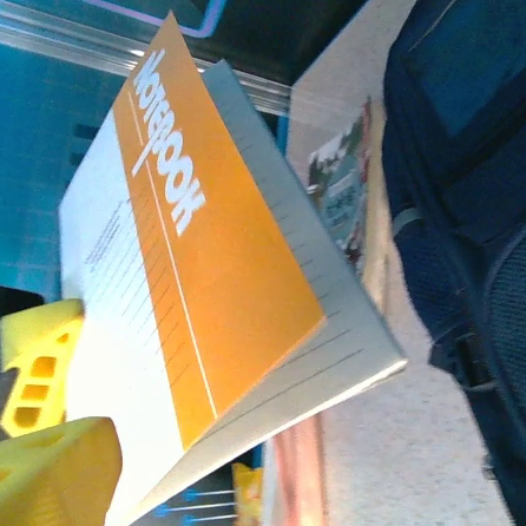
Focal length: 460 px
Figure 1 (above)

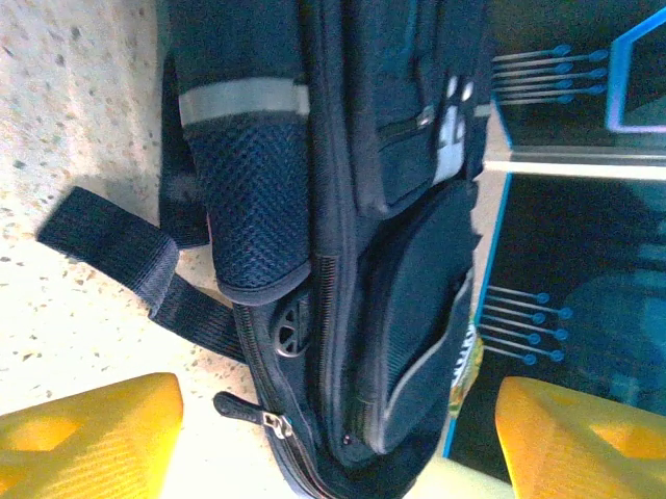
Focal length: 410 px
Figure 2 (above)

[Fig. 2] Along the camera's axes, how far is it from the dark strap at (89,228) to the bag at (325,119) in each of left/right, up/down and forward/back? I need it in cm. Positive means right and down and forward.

8.9, -4.3, 0.7

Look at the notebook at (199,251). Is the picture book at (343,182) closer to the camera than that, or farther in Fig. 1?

farther

